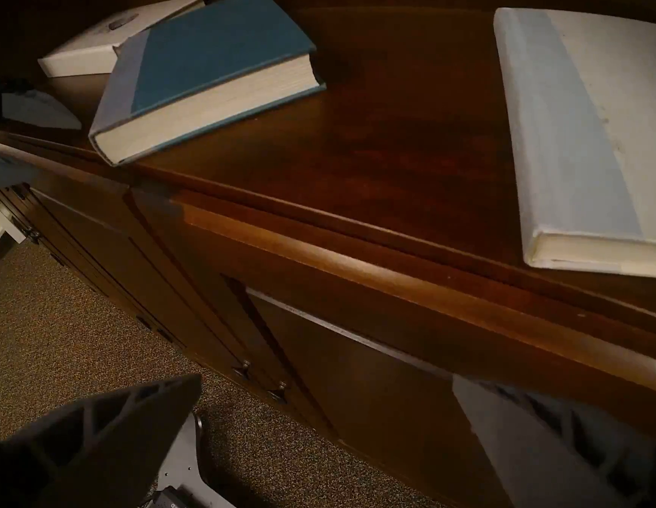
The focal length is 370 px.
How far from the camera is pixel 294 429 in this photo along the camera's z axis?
0.842 meters

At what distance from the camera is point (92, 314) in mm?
1195

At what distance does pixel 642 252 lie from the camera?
0.371ft

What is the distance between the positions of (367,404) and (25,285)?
65.89 inches

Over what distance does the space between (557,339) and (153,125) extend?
0.259m

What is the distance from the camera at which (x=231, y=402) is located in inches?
36.02

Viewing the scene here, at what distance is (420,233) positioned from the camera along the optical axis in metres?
0.157

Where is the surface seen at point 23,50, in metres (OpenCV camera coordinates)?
(-0.445, -0.305, 0.456)

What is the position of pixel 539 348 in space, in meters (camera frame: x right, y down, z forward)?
(0.080, 0.035, 0.131)

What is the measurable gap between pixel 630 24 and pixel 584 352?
25.9 cm

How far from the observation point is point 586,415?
2.65 inches

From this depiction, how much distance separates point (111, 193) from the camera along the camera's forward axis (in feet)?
0.859

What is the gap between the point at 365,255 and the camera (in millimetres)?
167

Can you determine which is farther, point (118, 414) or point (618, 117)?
point (618, 117)

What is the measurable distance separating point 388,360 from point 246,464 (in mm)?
765

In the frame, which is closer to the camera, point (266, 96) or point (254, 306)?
point (266, 96)

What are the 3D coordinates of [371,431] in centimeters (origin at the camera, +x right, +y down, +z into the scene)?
(5.4, 21.5, 42.8)

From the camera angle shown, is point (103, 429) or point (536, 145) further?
point (536, 145)

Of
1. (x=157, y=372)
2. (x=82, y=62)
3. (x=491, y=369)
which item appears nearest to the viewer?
(x=491, y=369)

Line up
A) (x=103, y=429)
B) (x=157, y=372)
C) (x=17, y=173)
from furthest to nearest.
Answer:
1. (x=157, y=372)
2. (x=17, y=173)
3. (x=103, y=429)

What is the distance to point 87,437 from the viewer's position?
0.216ft

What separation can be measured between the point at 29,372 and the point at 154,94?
1.339 meters

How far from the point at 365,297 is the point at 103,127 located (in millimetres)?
204
